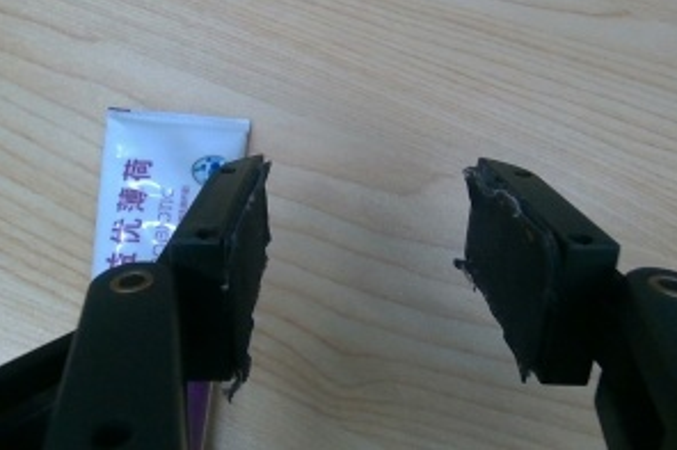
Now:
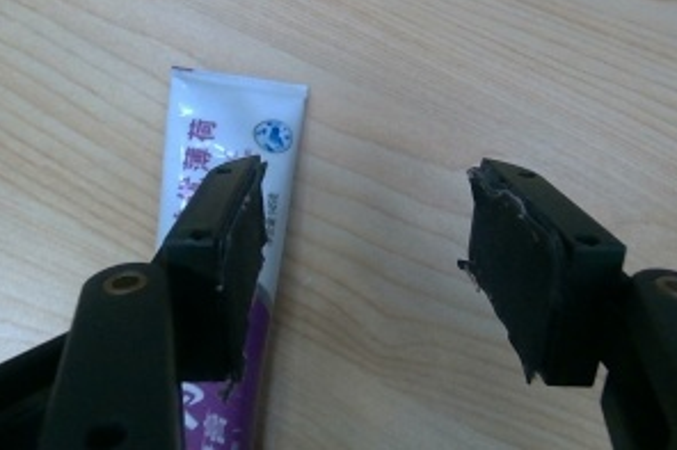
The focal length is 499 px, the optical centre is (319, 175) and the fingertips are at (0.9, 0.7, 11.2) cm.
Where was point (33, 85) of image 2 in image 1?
out of view
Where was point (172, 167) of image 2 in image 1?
[106, 210]
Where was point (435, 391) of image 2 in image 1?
[397, 432]
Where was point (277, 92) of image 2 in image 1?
[218, 127]
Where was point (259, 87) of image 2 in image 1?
[199, 124]
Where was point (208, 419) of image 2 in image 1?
out of view
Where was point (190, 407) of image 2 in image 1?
out of view
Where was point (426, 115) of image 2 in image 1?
[372, 141]
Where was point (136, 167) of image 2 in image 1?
[72, 213]
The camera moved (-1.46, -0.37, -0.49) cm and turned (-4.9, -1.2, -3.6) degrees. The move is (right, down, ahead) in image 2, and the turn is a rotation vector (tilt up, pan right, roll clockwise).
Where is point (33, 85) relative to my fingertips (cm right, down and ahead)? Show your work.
Match in image 1: out of view, so can't triangulate
Estimated depth ≈ 17.1 cm
Right of the camera = (x - centre x) × depth / focal length = (33 - 319) × 17.1 / 499 = -9.8 cm
Down from the camera = (y - centre y) × depth / focal length = (85 - 175) × 17.1 / 499 = -3.1 cm
Offset = (right, down, depth) - fingertips = (-9.8, -3.1, 17.1) - (0.9, 0.7, 11.2) = (-10.7, -3.8, 5.9) cm
Would the fingertips close on that exact spot? no
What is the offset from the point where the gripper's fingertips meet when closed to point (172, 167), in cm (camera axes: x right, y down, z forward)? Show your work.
Match in image 1: (106, 210)
Lens distortion: small
With the camera's turn undone = (106, 210) rotated by (4.9, 1.2, 3.6) degrees = (118, 154)
Disparity in x = 118 - 172 = -54 px
Pixels from centre = 118 - 319 = -201 px
Depth = (focal length × move right - pixels from centre × move ahead) / disparity = (499 × (-1.46) - (-201) × (-0.49)) / (-54) = (-728.54 - 98.49) / (-54) = -827.03 / (-54) = 15.3 cm
Right of the camera = (x - centre x) × depth / focal length = (172 - 319) × 15.3 / 499 = -4.5 cm
Down from the camera = (y - centre y) × depth / focal length = (167 - 175) × 15.3 / 499 = -0.2 cm
Offset = (right, down, depth) - fingertips = (-4.5, -0.2, 15.3) - (0.9, 0.7, 11.2) = (-5.4, -0.9, 4.1) cm
Would the fingertips close on that exact spot? no
